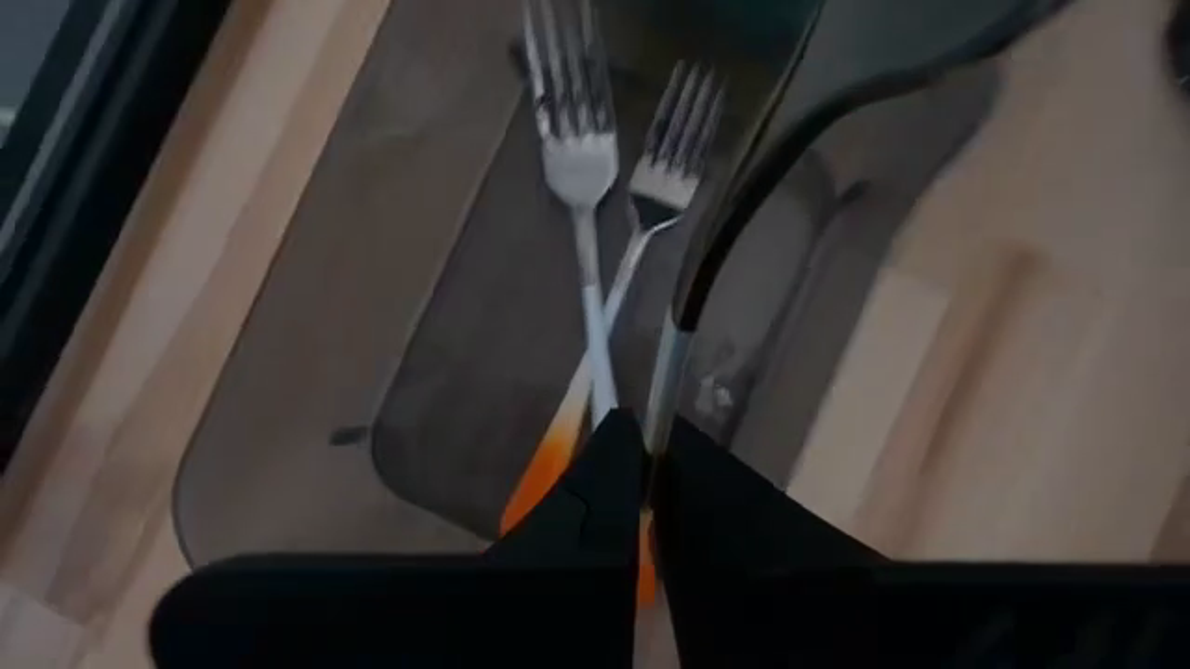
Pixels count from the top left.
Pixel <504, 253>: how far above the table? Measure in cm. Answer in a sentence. Measured up from the table, pixel <504, 253> is at 0.0cm.
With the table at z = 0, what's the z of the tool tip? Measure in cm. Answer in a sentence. The fingertips are 10.3cm off the table.
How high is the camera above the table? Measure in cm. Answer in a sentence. The camera is 21.4cm above the table.
